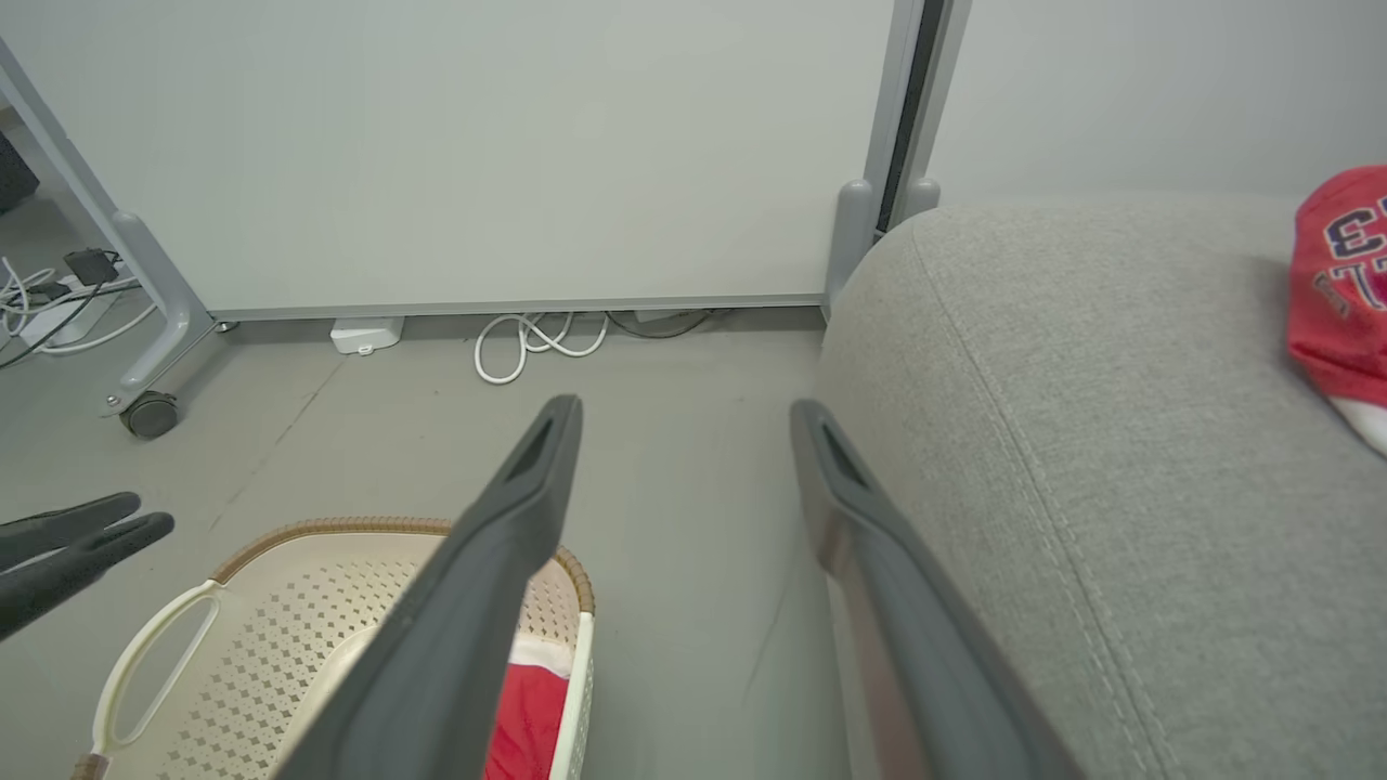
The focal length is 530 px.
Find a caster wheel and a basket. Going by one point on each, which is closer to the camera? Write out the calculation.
Caster wheel: at (152, 415), depth ≈ 67.1 cm
Basket: at (300, 594), depth ≈ 42.1 cm
Comparison: 42.1 < 67.1
Closer to the camera: basket
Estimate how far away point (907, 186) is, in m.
0.626
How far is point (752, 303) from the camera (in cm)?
74.9
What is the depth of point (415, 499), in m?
0.601
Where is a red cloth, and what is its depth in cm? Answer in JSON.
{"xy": [536, 689], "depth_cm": 35.3}
